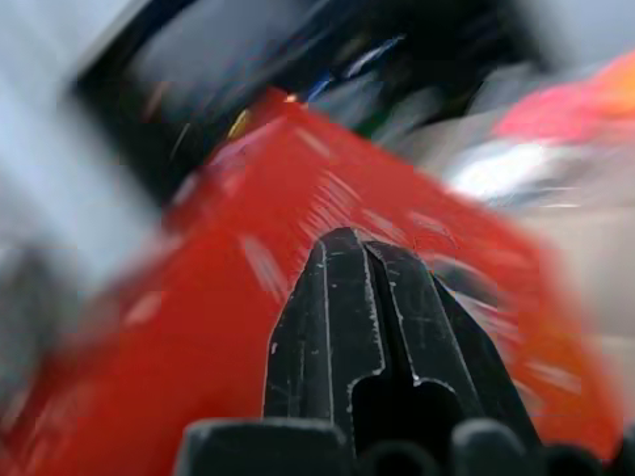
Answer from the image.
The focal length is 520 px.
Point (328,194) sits 16.9 cm from the camera.
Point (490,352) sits 6.7 cm from the camera.
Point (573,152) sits 43.6 cm from the camera.
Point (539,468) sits 5.1 cm from the camera.
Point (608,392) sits 17.3 cm from the camera.
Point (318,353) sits 6.4 cm from the camera.
